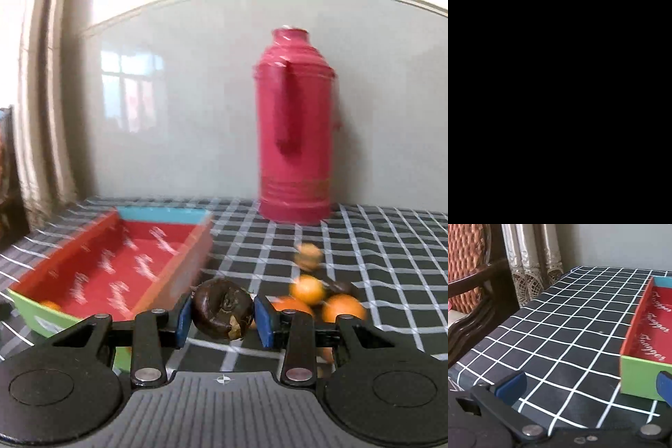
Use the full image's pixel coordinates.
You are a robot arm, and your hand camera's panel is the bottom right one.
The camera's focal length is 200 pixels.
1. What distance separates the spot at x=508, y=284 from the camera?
approx. 743 millimetres
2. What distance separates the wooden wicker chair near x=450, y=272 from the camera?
approx. 853 millimetres
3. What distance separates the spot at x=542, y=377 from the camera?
approx. 258 millimetres
